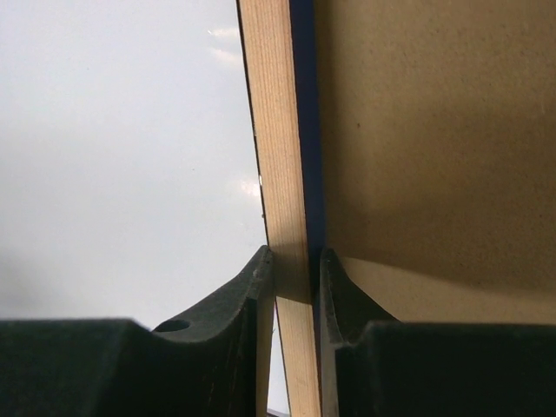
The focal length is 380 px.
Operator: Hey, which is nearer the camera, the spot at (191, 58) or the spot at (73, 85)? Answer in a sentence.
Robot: The spot at (191, 58) is in front.
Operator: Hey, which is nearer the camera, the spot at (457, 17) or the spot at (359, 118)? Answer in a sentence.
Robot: The spot at (457, 17) is in front.
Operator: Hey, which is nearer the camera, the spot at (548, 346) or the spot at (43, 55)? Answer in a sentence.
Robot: The spot at (548, 346) is in front.
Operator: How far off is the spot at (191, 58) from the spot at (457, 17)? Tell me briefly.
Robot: Straight line: 0.095 m.
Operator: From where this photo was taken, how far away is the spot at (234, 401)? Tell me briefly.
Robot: Maybe 0.064 m.
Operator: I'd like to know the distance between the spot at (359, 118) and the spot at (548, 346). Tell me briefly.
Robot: Roughly 0.102 m.
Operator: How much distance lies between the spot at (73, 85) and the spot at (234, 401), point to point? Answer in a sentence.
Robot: That's roughly 0.167 m.
